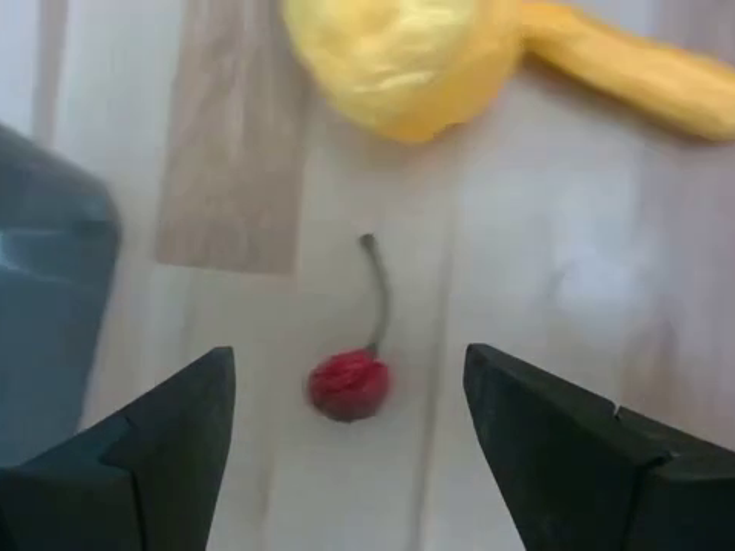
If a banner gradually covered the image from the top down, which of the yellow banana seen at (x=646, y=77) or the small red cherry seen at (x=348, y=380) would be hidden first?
the yellow banana
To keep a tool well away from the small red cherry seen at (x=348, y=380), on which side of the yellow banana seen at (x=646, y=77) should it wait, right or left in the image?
right
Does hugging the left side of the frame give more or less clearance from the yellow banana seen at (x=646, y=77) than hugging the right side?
more
